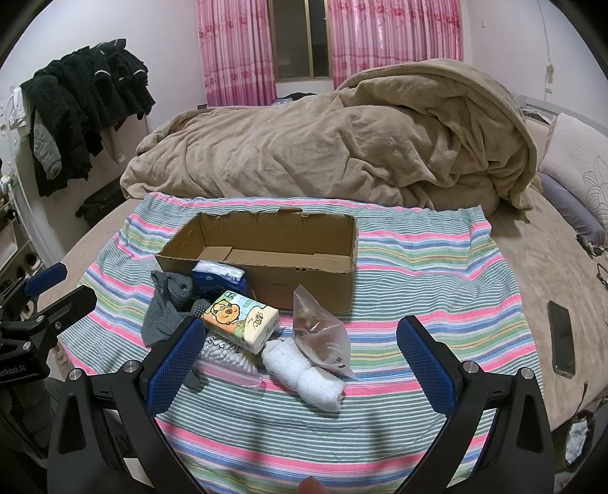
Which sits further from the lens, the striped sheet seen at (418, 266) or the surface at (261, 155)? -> My answer is the surface at (261, 155).
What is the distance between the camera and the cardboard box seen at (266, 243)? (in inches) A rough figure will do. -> 14 in.
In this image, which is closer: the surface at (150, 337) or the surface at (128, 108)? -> Closer: the surface at (150, 337)
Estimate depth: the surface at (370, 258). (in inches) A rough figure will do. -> Around 14 in.
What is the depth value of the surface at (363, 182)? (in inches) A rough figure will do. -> Approximately 17 in.
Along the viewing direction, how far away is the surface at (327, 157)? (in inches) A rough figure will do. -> The surface at (327, 157) sits about 17 in away.
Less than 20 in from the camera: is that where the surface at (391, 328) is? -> Yes.
